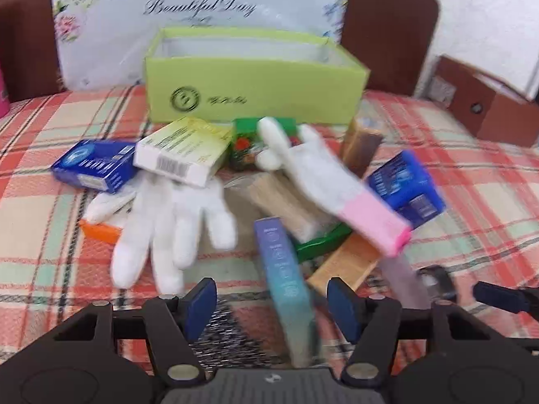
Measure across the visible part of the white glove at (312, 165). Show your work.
Real size ≈ 15.0 cm
Edges: (257, 127), (410, 234)
Size in pixels = √((410 - 257)² + (234 - 127)²) = 187 px
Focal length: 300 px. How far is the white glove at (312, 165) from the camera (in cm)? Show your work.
Depth = focal length × real size / size in pixels = 300 × 15.0 / 187 = 24.1 cm
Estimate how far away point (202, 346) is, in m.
0.181
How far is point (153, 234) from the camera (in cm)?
22.1
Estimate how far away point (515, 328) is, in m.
0.215
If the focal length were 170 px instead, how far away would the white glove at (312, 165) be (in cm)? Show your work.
Depth = focal length × real size / size in pixels = 170 × 15.0 / 187 = 13.6 cm
